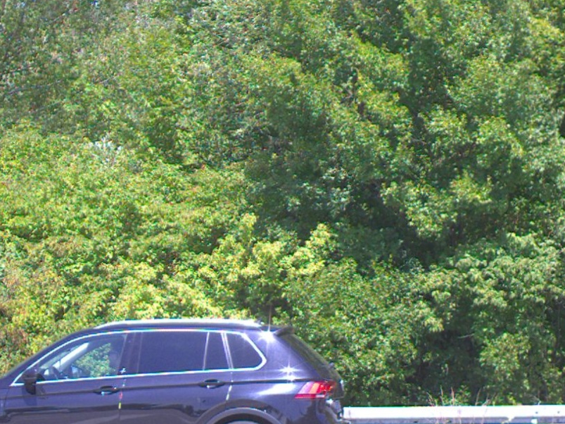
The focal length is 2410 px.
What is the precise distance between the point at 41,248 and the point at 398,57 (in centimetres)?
592

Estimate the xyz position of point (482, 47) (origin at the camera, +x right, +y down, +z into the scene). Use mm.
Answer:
(2194, -1790, 26655)

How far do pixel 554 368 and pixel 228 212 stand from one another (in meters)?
4.10

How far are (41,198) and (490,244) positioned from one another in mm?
6195

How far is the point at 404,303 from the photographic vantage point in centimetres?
2631

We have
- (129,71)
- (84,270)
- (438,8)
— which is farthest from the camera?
(129,71)

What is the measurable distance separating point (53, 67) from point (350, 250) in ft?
43.7

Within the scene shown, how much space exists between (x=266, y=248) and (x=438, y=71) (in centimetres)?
274

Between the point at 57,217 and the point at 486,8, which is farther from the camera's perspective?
the point at 57,217

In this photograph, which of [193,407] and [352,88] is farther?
[352,88]

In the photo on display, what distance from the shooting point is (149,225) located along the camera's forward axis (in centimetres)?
2995

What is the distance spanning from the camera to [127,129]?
37248 mm

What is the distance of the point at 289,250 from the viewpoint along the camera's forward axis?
2651 centimetres

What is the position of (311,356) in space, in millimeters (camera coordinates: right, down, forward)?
(262, 1292, 21815)

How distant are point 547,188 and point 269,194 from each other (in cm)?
317

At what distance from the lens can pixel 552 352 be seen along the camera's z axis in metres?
28.0

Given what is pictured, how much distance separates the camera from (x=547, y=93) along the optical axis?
26062 millimetres

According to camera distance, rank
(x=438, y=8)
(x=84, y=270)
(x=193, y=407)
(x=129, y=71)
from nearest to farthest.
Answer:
1. (x=193, y=407)
2. (x=438, y=8)
3. (x=84, y=270)
4. (x=129, y=71)

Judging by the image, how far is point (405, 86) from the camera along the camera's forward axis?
26776 millimetres

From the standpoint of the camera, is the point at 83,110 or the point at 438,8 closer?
the point at 438,8

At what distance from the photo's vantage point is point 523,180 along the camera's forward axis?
26.7 metres

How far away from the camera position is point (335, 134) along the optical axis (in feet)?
89.6

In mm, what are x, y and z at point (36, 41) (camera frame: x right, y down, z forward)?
(-3917, -2698, 38390)
